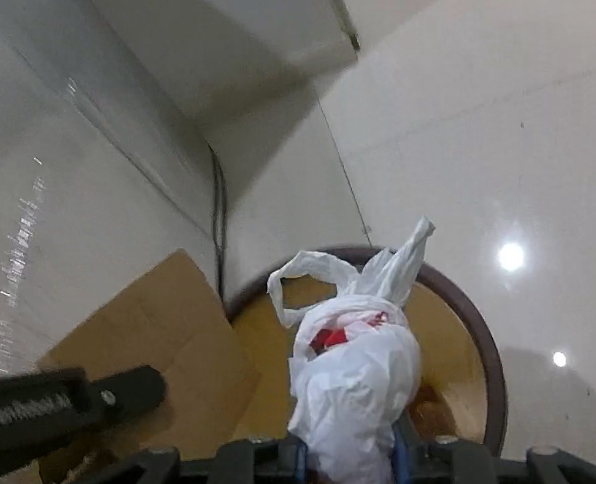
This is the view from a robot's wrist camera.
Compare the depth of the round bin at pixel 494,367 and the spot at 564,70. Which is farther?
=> The spot at 564,70
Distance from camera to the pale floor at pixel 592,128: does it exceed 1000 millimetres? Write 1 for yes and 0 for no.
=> 0
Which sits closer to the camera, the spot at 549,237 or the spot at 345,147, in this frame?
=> The spot at 549,237
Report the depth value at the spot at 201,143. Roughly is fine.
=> 909 millimetres
